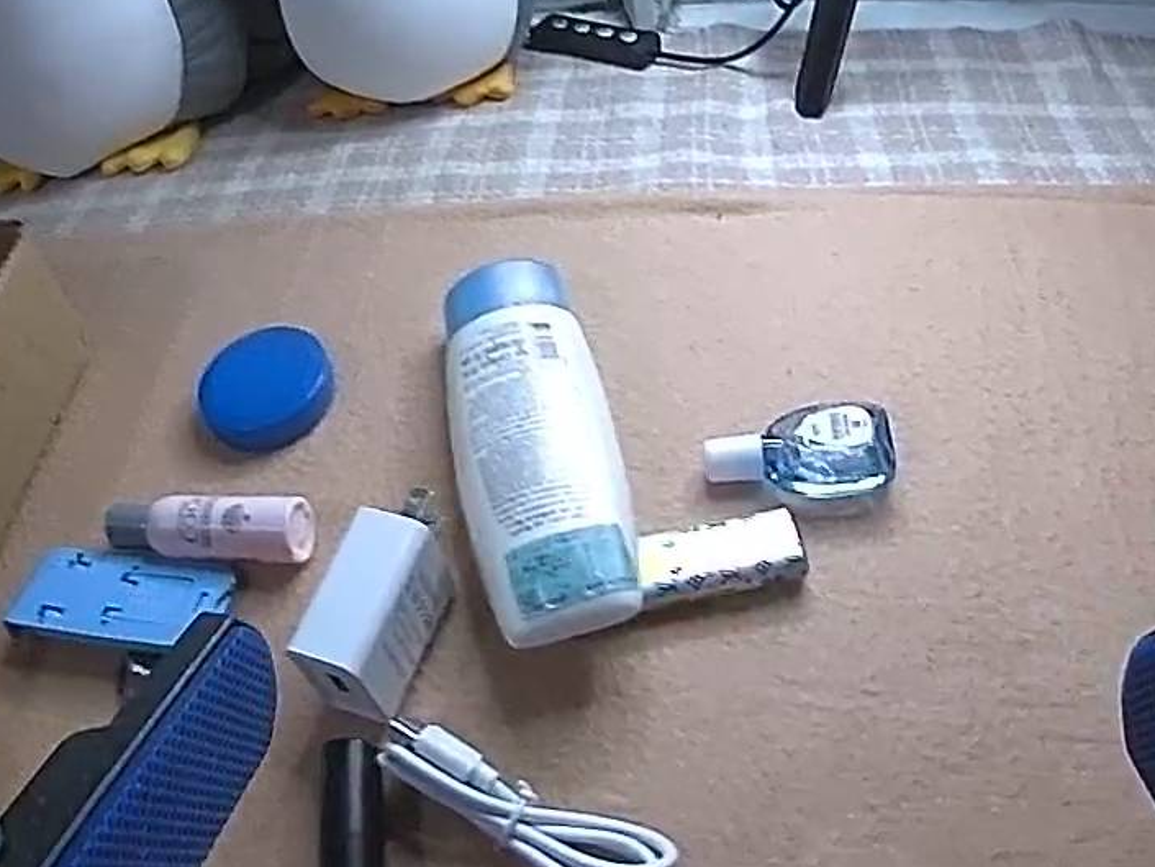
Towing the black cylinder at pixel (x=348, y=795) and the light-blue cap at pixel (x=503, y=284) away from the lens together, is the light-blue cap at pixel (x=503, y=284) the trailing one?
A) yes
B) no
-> B) no
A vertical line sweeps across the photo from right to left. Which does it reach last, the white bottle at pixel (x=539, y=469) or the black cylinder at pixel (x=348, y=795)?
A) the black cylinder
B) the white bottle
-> A) the black cylinder
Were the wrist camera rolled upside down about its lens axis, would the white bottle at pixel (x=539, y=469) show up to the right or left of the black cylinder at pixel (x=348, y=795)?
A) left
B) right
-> A) left
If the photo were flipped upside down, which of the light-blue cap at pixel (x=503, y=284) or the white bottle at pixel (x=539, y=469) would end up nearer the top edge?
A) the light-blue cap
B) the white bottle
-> B) the white bottle
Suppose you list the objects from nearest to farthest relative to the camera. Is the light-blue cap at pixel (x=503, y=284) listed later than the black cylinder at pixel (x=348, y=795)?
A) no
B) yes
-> B) yes
